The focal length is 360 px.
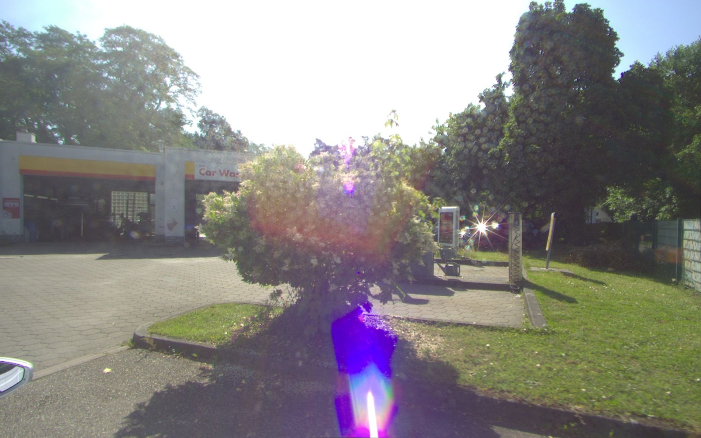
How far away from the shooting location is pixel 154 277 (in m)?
8.87

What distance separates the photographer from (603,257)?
1046cm

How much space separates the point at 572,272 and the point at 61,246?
18.6 meters

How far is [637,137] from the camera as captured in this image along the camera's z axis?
510 inches

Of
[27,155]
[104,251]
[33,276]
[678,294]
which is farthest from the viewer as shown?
[27,155]

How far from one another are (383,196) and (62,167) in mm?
19644

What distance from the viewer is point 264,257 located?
12.3 feet

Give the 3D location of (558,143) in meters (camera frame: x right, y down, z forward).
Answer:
(7.88, -3.01, 13.64)

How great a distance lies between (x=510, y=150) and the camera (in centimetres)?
1486

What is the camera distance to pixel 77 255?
12218mm

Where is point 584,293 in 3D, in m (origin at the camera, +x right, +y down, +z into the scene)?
(4.34, 1.21, 6.66)

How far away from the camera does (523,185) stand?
14605 mm

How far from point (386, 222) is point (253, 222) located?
1.38 metres

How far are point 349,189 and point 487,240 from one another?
13.5 metres

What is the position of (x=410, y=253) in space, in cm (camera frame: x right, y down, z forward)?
(69, 30, 414)

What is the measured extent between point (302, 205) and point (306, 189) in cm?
35

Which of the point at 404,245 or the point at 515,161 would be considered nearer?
the point at 404,245

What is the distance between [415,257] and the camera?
4134 mm

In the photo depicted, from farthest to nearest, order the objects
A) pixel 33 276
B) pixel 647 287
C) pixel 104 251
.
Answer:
pixel 104 251 > pixel 33 276 > pixel 647 287

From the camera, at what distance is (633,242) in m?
13.3

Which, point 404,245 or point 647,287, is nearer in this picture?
point 404,245

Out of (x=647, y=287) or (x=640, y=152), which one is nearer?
(x=647, y=287)

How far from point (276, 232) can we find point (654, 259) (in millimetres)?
11575
